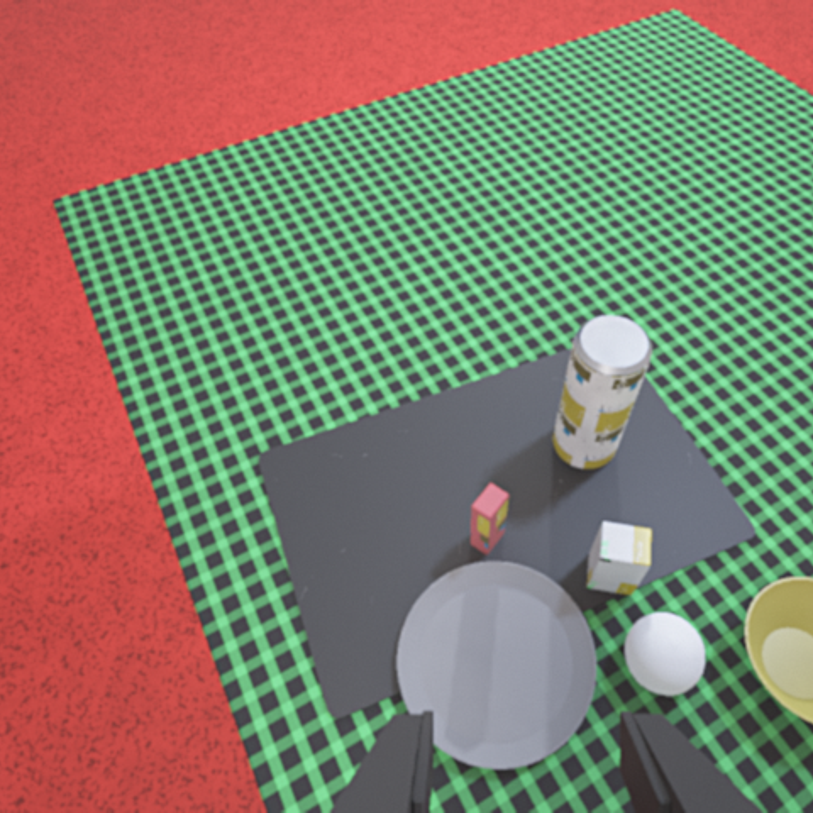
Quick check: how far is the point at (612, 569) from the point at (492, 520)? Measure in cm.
9
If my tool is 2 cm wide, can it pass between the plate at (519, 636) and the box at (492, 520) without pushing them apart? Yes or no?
no
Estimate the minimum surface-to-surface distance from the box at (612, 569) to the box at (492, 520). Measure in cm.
7
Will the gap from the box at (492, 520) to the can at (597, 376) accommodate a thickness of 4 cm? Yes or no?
yes
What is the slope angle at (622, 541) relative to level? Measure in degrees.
0
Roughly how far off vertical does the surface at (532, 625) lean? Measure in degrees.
90
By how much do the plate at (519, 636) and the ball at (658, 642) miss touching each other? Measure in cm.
2
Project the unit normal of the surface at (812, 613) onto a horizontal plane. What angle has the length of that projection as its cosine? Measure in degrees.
35
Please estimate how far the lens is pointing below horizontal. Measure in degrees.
55
